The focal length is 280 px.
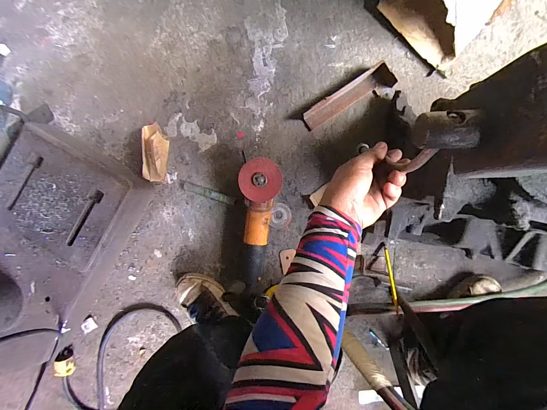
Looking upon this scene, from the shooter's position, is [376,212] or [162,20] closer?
[376,212]

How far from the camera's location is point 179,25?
0.701 m

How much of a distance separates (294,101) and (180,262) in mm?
490

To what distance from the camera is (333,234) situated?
1.044 ft

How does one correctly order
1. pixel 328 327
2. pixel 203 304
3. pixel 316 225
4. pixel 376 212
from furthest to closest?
pixel 203 304
pixel 376 212
pixel 316 225
pixel 328 327

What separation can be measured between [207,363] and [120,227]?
1.312 ft

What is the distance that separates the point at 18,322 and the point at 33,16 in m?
0.770

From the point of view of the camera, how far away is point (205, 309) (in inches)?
25.10

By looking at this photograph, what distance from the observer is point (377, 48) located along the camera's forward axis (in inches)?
26.65

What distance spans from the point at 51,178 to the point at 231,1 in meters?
0.603

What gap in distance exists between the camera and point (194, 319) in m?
0.651

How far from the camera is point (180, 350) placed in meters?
0.416

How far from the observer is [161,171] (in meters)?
0.668

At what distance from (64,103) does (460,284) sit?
1.075 metres

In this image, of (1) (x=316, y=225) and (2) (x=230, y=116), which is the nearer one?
(1) (x=316, y=225)

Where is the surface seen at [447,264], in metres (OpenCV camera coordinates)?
(0.419, 0.144, 0.675)

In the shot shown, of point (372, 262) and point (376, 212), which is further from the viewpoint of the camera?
point (372, 262)

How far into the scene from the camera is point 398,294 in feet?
2.073

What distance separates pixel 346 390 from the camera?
0.694 metres

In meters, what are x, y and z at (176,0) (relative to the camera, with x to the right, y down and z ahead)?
(-0.245, -0.515, 0.703)

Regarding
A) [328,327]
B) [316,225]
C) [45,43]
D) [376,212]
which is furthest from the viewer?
[45,43]

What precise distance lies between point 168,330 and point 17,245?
407mm

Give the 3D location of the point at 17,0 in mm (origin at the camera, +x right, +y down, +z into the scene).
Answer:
(-665, -533, 727)
